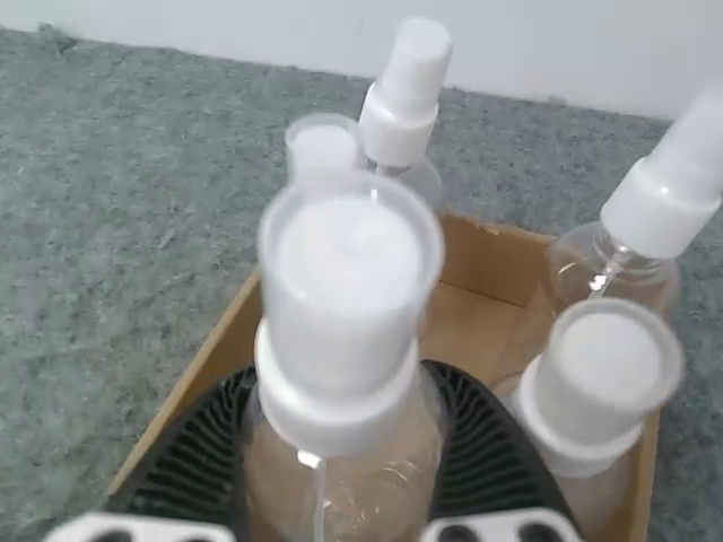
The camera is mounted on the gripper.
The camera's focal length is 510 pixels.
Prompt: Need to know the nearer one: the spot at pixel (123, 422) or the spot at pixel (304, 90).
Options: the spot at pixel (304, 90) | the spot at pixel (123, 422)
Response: the spot at pixel (123, 422)

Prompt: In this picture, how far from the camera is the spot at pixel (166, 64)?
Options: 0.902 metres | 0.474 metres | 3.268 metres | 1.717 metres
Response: 0.474 metres

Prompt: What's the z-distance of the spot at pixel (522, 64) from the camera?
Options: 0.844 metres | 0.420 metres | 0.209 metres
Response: 0.420 metres

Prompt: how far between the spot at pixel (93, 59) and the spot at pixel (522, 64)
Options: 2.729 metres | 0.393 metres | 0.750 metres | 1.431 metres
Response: 0.393 metres

